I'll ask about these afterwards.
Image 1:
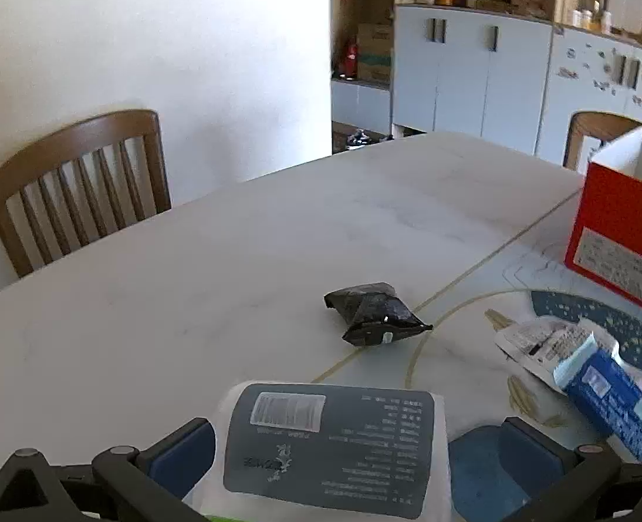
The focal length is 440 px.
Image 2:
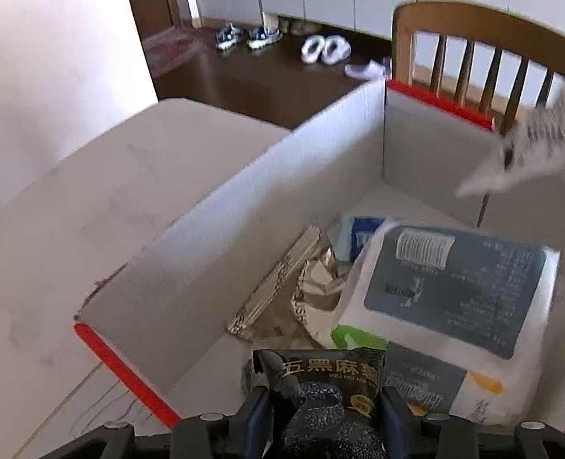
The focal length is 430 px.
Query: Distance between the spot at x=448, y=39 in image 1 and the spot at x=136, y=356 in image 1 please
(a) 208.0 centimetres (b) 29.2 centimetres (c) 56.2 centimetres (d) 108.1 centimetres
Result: (a) 208.0 centimetres
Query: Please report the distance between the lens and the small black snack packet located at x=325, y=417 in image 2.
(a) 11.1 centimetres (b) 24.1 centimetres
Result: (a) 11.1 centimetres
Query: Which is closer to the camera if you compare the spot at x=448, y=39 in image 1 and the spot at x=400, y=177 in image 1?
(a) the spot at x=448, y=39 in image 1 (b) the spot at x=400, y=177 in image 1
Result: (b) the spot at x=400, y=177 in image 1
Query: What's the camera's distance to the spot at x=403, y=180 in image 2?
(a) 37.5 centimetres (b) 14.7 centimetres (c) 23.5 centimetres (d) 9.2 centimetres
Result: (a) 37.5 centimetres
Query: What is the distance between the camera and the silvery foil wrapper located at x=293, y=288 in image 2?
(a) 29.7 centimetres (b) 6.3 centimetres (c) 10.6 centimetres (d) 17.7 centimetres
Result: (a) 29.7 centimetres
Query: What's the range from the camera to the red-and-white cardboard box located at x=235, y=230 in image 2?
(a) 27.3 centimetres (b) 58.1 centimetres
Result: (a) 27.3 centimetres
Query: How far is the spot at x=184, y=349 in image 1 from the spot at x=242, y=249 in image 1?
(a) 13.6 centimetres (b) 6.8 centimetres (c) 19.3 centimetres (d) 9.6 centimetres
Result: (a) 13.6 centimetres
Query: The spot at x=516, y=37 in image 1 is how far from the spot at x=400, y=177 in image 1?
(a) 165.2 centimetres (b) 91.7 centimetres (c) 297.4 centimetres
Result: (a) 165.2 centimetres
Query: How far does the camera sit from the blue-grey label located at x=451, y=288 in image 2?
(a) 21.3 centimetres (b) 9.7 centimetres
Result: (a) 21.3 centimetres
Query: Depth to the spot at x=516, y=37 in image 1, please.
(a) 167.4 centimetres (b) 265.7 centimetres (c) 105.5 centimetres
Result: (a) 167.4 centimetres
